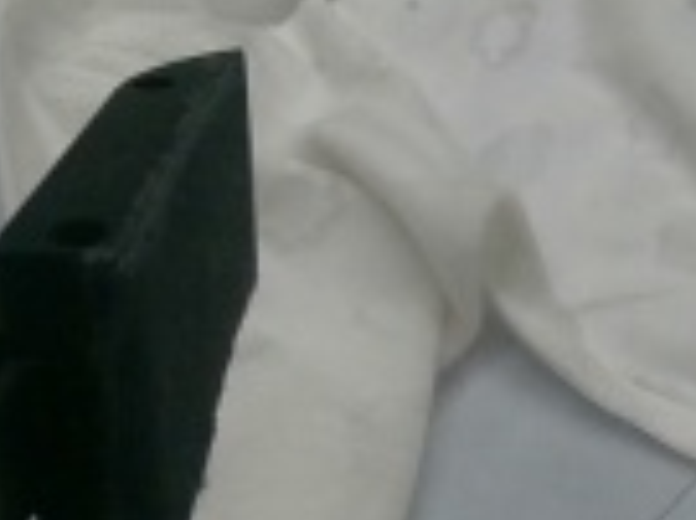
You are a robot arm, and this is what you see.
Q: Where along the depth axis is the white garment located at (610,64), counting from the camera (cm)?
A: Somewhere near 23.2 cm.
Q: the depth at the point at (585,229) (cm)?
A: I'd estimate 21.4 cm.
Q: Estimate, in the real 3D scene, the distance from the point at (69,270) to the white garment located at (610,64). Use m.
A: ~0.175 m
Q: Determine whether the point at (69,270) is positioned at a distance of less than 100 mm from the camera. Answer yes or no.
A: Yes.
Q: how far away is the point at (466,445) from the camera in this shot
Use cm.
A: Roughly 19.3 cm.
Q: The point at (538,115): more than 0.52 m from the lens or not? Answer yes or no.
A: No.
